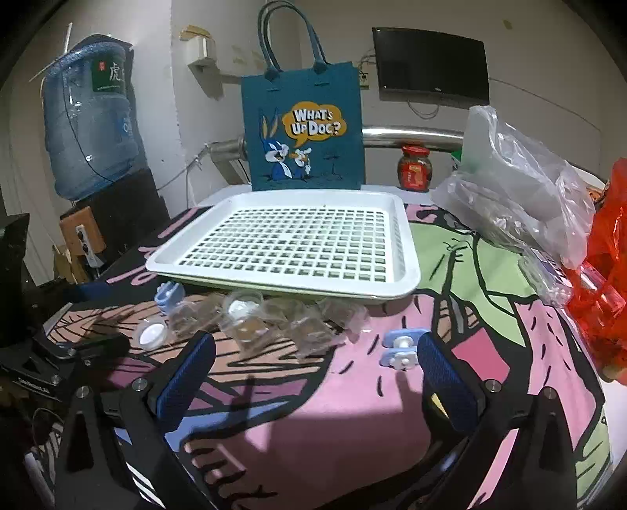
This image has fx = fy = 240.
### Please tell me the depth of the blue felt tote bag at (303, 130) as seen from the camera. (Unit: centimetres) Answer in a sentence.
The distance between the lens and the blue felt tote bag at (303, 130) is 46.3 cm.

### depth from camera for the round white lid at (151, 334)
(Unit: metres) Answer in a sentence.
The round white lid at (151, 334) lies at roughly 0.199 m from the camera.

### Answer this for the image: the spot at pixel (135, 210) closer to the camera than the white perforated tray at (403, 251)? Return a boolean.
False

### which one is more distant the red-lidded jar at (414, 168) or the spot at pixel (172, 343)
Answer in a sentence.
Depth comparison of the red-lidded jar at (414, 168) and the spot at pixel (172, 343): the farther is the red-lidded jar at (414, 168).

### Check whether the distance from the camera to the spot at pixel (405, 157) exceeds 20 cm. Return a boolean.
True

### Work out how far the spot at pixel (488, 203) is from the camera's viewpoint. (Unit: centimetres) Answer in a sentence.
Relative to the camera, the spot at pixel (488, 203) sits at a depth of 28.9 cm.

